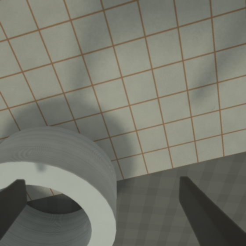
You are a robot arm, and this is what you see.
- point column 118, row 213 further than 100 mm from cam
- yep
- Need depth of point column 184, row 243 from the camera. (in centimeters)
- 22.6 cm
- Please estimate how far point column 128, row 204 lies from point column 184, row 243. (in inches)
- 3.2 in
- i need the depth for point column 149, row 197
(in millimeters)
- 200 mm
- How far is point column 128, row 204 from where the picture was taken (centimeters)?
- 20.3 cm
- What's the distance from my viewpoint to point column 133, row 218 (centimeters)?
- 21.0 cm
